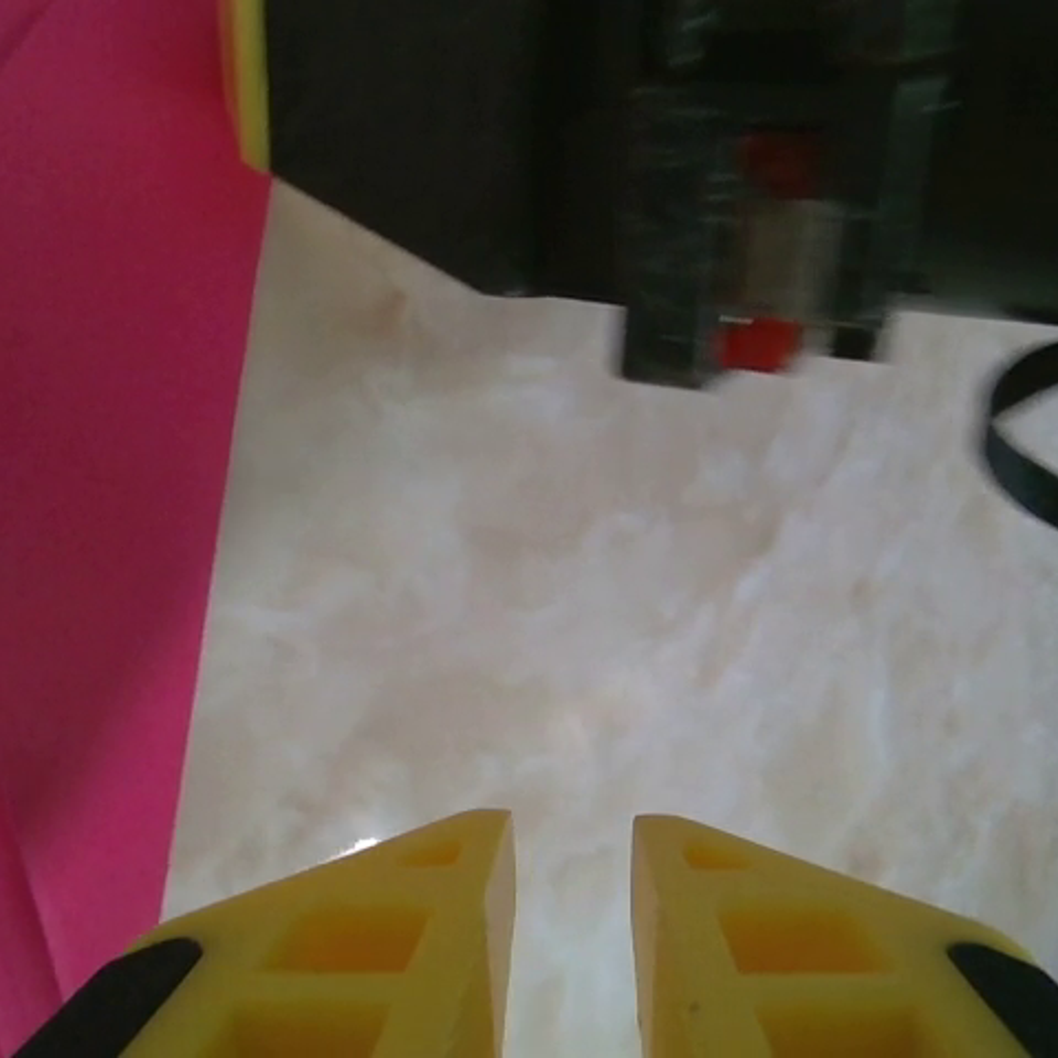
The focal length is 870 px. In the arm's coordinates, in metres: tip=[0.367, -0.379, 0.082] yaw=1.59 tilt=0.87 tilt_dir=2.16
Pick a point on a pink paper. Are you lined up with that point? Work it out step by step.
Pink paper: pixel (69, 254)
Where the gripper would land if it went straight down: (294, 739)
Offset right in the picture ≈ -0.032 m
Offset up in the picture ≈ 0.071 m
Picture right, in the arm's axes = (cos(yaw), sin(yaw)) = (cos(1.59), sin(1.59)) = (-0.019, 1.000)
Picture up, in the arm's axes = (-sin(yaw), cos(yaw)) = (-1.000, -0.019)
Move = offset right × picture right + offset up × picture up = -0.032 × (-0.019, 1.000) + 0.071 × (-1.000, -0.019) = (-0.070, -0.033) m
Goal = tip + move = (0.367, -0.379) + (-0.070, -0.033) = (0.297, -0.412) m
Distance to move = √((-0.070)² + (-0.033)²) = 0.077 m
Lined up (within 0.02 m)? 0.077 ≥ 0.02, so no
